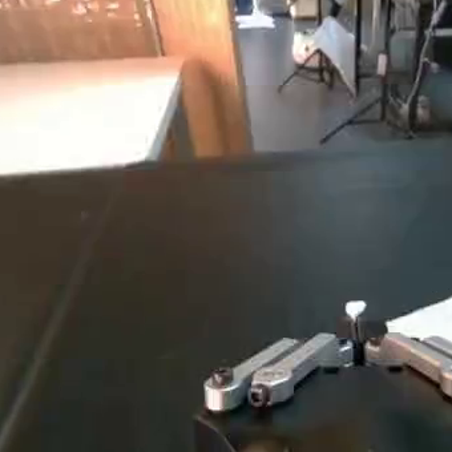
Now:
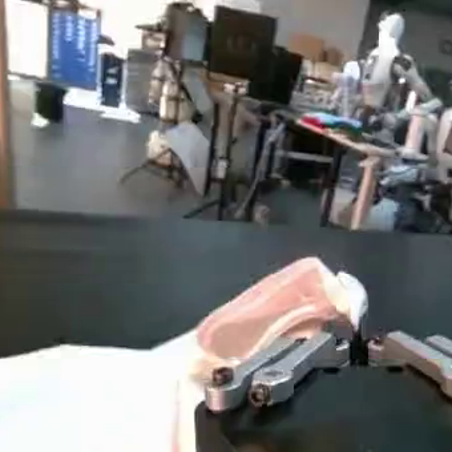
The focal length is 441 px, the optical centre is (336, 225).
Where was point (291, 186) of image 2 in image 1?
[442, 69]
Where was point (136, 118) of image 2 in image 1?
[270, 23]
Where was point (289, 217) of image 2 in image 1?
[445, 106]
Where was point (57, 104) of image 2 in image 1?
hidden
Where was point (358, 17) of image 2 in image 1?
out of view
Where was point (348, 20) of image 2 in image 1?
out of view
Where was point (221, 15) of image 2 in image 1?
out of view
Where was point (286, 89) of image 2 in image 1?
out of view
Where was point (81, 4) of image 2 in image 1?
out of view
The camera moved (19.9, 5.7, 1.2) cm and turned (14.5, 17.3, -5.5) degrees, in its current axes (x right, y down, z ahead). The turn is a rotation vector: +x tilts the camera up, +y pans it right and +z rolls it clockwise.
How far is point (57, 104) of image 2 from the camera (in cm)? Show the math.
Match in image 1: hidden, so can't triangulate
Depth by eye ~ 446.2 cm
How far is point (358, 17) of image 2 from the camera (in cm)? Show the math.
Match in image 1: out of view, so can't triangulate
Depth by eye ~ 745.4 cm
